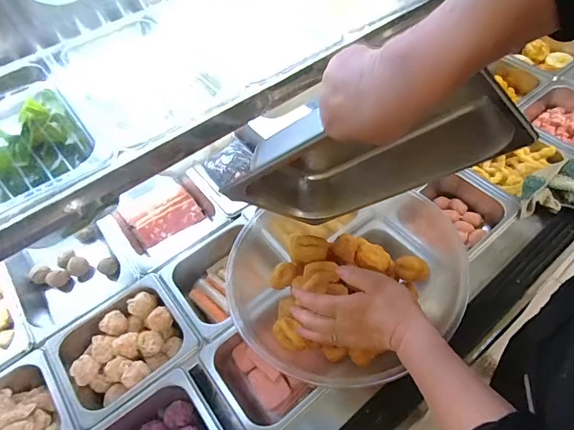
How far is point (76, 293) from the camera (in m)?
0.68
